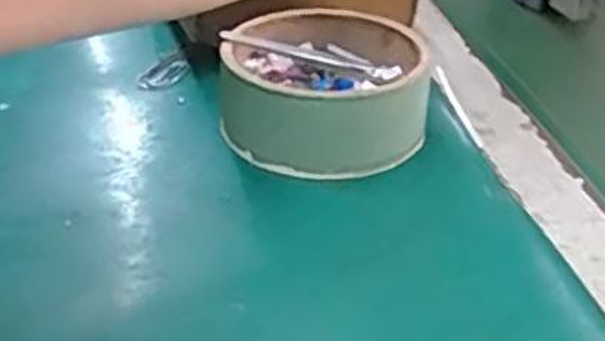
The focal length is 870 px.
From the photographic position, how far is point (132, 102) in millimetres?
568

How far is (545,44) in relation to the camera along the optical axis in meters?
0.72

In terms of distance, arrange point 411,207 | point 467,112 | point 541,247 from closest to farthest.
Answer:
point 541,247 < point 411,207 < point 467,112

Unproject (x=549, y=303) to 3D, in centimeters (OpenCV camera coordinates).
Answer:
(10.8, 5.8, 37.8)

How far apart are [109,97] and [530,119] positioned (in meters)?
0.27

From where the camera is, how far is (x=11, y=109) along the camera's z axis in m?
0.56

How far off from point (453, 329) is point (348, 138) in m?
0.19

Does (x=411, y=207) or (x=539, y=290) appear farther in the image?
(x=411, y=207)

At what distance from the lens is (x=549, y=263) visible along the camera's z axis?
0.41m

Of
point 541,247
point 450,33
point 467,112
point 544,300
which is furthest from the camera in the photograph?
point 450,33

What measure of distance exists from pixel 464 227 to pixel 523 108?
0.498 feet

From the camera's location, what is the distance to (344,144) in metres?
0.55

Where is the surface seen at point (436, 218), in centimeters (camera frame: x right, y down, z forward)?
(7.0, 2.5, 45.4)

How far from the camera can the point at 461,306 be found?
394mm

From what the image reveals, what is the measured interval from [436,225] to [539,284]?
0.07 metres

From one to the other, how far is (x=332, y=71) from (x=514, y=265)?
177 millimetres

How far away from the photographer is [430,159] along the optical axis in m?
0.50

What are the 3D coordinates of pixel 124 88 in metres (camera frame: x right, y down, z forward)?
(-0.118, -0.054, 0.579)

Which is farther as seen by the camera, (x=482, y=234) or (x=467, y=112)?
(x=467, y=112)

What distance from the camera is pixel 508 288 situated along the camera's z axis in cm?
39.2

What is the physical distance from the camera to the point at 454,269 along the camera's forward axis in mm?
417

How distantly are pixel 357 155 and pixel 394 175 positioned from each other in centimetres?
5.8

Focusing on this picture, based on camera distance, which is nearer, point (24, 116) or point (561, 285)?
point (561, 285)
